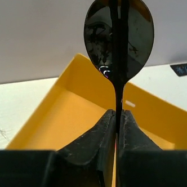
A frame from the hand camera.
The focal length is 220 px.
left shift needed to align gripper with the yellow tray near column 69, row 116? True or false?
True
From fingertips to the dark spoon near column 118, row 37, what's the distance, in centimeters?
Roughly 5.3 cm
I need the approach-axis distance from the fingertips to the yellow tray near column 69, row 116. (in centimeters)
Roughly 7.2 cm
